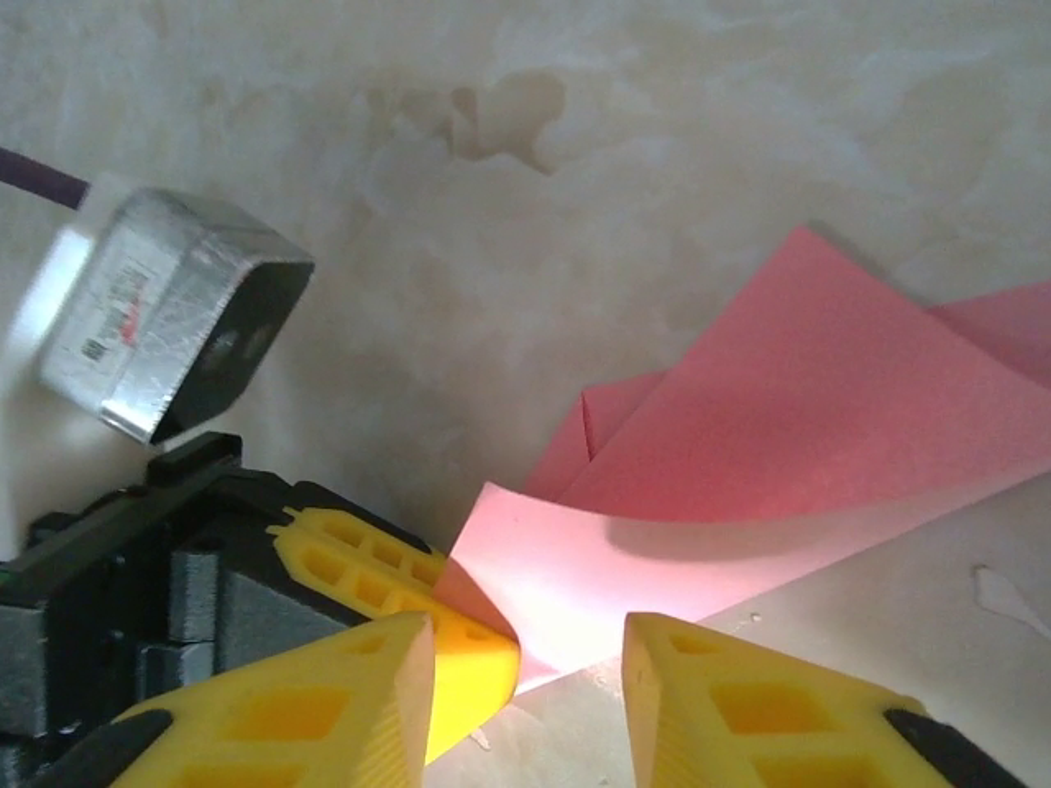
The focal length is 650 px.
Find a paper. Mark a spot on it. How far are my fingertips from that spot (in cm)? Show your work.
Where the fingertips would meet: pixel (530, 645), depth ≈ 9.3 cm
Paper: pixel (838, 414), depth ≈ 13.1 cm
Ahead = object depth - fingertip depth = 13.1 - 9.3 = 3.8 cm
Right of the fingertips ≈ 6.3 cm
Down from the fingertips ≈ -3.3 cm
Total distance = √(ahead² + right² + down²) = √(3.8² + 6.3² + (-3.3)²) = 8.1 cm
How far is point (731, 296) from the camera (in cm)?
14.4
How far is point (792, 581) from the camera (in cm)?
13.4
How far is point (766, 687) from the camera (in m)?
0.071
